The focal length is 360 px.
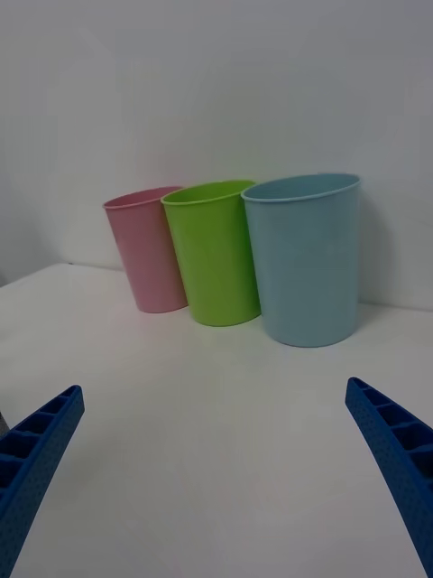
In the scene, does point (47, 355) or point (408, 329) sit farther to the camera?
point (47, 355)

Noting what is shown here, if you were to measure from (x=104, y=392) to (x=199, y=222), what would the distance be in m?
0.290

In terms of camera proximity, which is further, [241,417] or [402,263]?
[402,263]

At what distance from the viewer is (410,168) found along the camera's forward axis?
0.483 m

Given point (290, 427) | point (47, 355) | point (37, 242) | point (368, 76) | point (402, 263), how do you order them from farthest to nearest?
point (37, 242)
point (47, 355)
point (402, 263)
point (368, 76)
point (290, 427)

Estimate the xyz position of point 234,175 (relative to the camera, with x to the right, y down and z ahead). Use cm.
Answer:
(4.1, -21.4, 65.5)

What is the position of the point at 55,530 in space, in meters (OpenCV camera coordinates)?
(-0.150, 0.228, 0.334)

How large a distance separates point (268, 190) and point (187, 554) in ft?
1.562

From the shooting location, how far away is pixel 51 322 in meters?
0.780

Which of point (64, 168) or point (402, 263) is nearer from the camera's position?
point (402, 263)

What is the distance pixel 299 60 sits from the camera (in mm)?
510

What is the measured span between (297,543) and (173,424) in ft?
0.636

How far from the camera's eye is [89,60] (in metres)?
0.732

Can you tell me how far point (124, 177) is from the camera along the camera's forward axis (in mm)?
833

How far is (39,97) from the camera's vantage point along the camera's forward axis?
2.885 ft

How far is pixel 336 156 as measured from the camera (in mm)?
536

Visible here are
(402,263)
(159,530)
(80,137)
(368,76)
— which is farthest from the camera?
(80,137)

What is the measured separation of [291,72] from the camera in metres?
0.523

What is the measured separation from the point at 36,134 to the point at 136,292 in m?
0.590

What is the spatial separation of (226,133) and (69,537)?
0.613m

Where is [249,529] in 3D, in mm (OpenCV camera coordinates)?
(32, 205, 302)

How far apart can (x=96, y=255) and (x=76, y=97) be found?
42.6 cm

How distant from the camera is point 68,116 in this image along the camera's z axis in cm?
85.0
